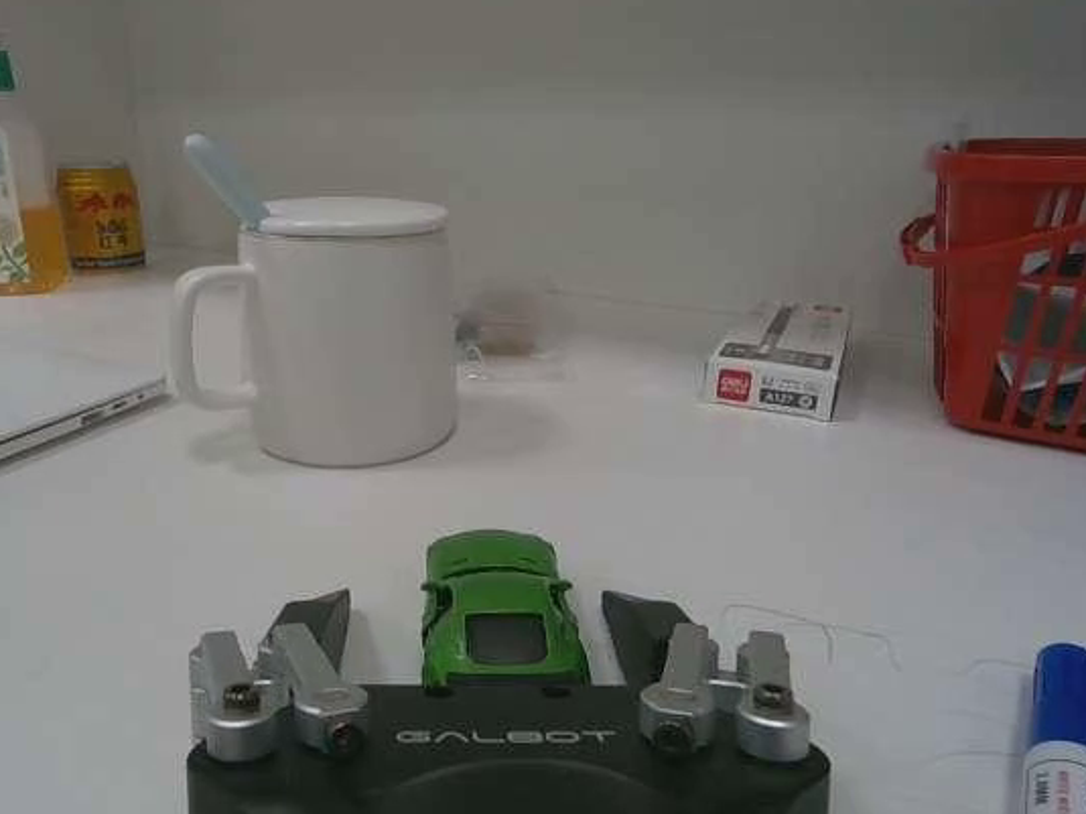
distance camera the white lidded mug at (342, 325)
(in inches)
11.7 inches, roughly.
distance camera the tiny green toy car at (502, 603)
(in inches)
7.5 inches, roughly.
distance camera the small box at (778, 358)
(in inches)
14.7 inches, roughly.
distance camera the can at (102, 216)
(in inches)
25.9 inches, roughly.
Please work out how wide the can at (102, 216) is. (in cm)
About 6.0 centimeters.
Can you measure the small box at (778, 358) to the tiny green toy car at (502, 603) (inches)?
It's about 9.7 inches.
